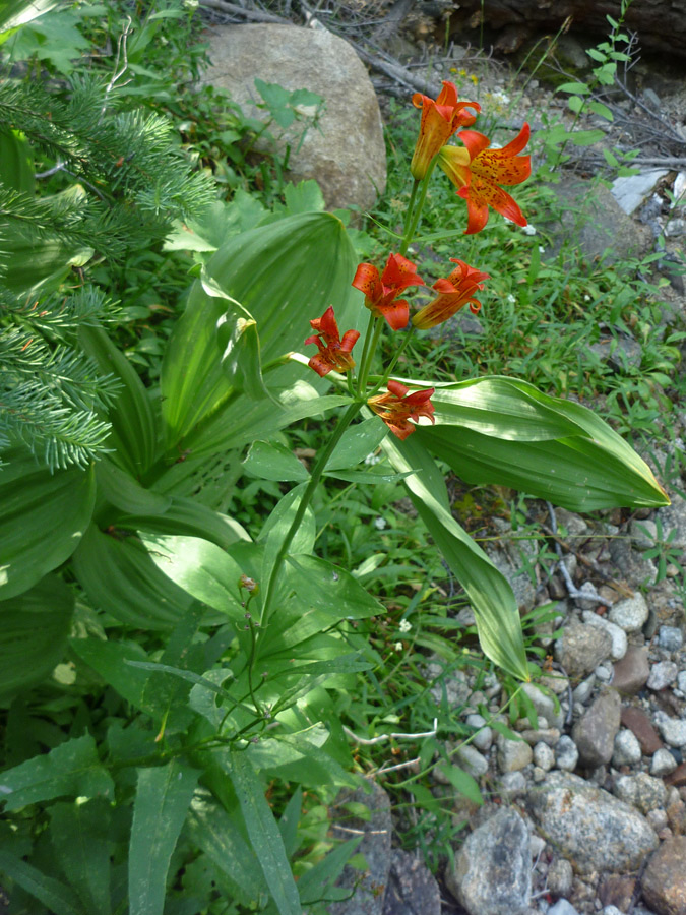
Tell me the distance from the viewpoint to the round rock at (589, 825). I need it in centimeters. Digits only.
86.8
Tell me the distance from the viewpoint to the broad green leaf at (553, 465). I need it in centimeters. Digits only.
75.8
Tell me the distance from the viewpoint to the pleated green leaf at (463, 557). I need it in centimeters. Digits only.
72.6
Tell me the distance from the viewpoint to the river rock at (339, 87). I need it in centimeters. Digits only.
130.1
Tell me the distance from the viewpoint to the green flower stem at (304, 506). I need it in centimeters. Digits only.
58.0
